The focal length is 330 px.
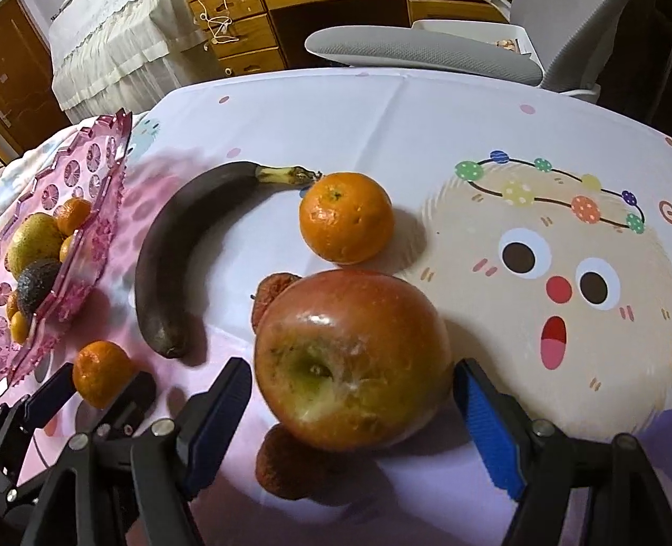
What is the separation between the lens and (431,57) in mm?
234

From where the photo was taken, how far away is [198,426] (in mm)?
76

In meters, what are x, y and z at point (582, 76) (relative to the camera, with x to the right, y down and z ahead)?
(0.296, -0.243, 0.251)

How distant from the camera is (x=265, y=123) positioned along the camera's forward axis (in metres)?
0.25

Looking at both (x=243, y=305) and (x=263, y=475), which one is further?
(x=243, y=305)

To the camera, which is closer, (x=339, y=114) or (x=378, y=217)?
(x=378, y=217)

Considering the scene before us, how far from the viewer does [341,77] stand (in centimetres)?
26.1

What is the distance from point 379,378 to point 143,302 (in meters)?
0.14

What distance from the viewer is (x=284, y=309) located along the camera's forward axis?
98 millimetres

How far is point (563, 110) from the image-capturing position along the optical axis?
18.6 cm

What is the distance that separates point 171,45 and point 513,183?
145.8 centimetres

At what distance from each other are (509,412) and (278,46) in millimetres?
1316

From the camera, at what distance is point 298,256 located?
0.17 m

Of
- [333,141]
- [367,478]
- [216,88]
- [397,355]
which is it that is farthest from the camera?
[216,88]

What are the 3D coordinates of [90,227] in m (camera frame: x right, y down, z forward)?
(-0.134, -0.025, 0.137)

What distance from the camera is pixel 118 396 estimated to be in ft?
0.40

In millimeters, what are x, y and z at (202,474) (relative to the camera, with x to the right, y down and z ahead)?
(-36, 52, 67)

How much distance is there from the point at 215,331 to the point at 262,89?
24.9 centimetres

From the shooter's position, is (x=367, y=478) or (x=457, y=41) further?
(x=457, y=41)

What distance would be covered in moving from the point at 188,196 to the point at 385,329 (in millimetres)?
161

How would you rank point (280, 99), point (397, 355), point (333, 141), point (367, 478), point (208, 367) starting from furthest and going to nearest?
point (280, 99)
point (333, 141)
point (208, 367)
point (367, 478)
point (397, 355)

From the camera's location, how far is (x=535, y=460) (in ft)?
0.19

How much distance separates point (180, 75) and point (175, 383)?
1457mm
